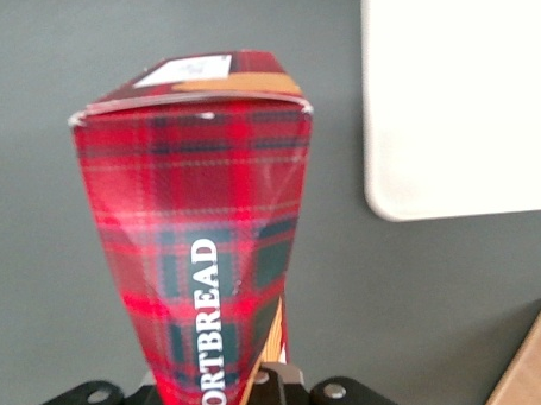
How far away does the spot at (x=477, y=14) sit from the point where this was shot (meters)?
0.393
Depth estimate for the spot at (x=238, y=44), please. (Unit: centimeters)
39.3
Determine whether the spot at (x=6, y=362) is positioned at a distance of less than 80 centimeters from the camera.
Yes.
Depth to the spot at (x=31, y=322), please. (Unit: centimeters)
46.5
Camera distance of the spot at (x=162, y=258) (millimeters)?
78
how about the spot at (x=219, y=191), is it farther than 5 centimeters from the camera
Yes.
